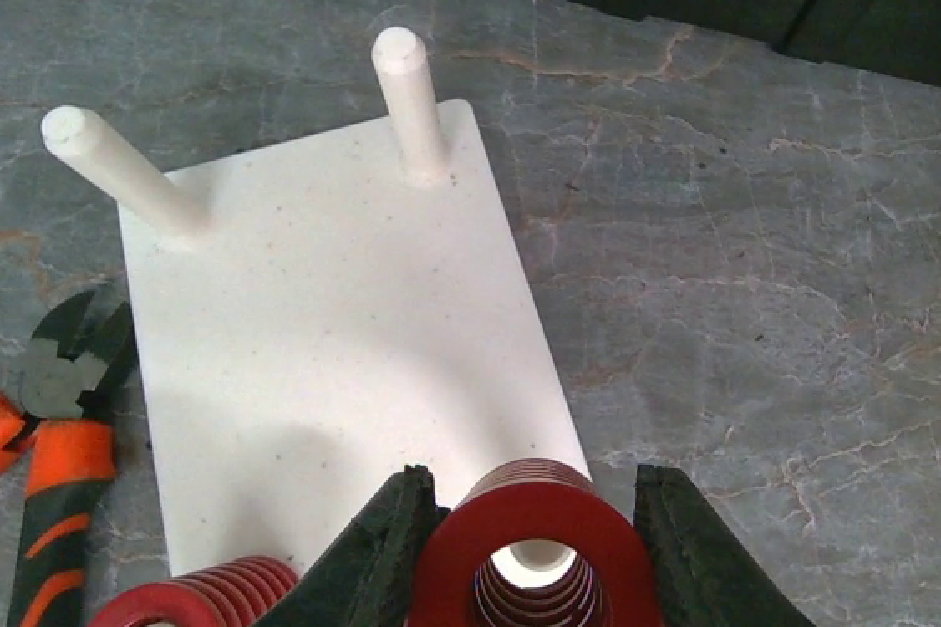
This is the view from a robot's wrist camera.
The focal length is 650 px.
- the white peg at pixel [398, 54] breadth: 0.5 inches
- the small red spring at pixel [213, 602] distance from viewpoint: 5.2 inches
